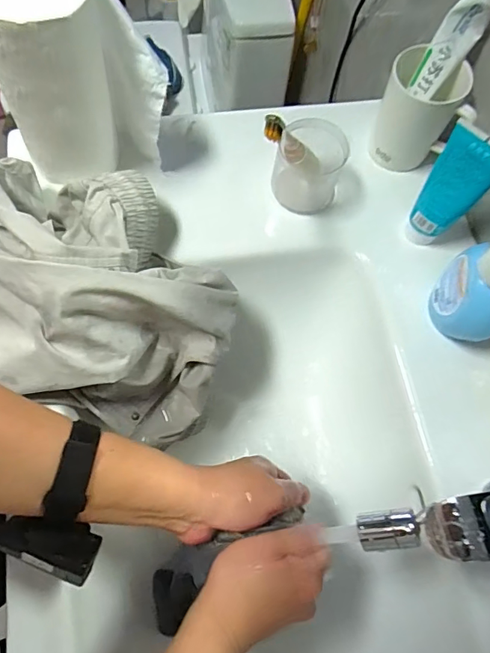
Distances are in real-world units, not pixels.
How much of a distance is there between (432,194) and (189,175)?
0.270m

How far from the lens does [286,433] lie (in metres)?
0.564

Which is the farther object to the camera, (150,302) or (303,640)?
(303,640)

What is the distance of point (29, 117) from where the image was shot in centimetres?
44.5

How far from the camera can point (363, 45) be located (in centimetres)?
81.3

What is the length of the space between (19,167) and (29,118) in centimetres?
4.7

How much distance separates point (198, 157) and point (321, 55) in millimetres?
604

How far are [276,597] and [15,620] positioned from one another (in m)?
0.219

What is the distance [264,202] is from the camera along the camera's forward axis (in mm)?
553

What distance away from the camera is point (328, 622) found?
49.8cm

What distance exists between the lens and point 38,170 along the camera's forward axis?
0.514 meters

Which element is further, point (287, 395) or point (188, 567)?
point (287, 395)

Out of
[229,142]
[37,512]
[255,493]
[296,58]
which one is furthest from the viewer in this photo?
[296,58]

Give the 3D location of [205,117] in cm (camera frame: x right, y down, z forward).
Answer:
(-5.0, -25.8, 59.2)

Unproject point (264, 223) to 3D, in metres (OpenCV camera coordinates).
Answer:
(0.021, -0.118, 0.548)

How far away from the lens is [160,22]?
127.5 cm

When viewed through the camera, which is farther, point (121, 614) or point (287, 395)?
point (287, 395)

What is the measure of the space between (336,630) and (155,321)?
378mm

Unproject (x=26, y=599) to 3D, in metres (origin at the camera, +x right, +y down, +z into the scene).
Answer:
(-0.183, 0.228, 0.374)

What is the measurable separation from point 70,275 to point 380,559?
0.418 meters

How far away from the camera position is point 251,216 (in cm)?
55.0

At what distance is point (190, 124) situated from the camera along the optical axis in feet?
1.924

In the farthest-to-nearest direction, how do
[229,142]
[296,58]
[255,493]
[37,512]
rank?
[296,58] > [229,142] > [255,493] > [37,512]
